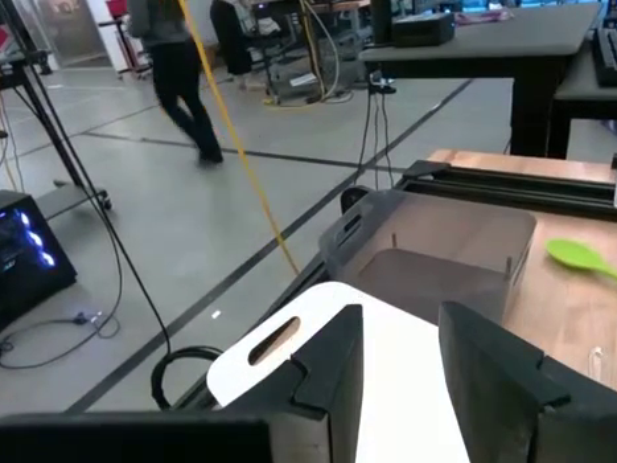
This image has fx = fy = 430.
fingertip-to-white bins at (x=447, y=265) lateral offset (mm; use signs: + is right) ... 92
remaining gripper advance to the white bins at (x=447, y=265) (mm) ... 360
